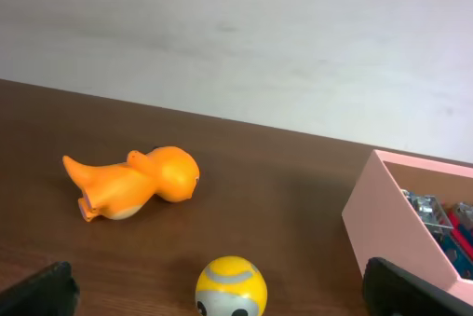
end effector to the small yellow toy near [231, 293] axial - 3.4 in
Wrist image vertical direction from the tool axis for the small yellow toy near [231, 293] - Down
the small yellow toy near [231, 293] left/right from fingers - 0.3 in to the right
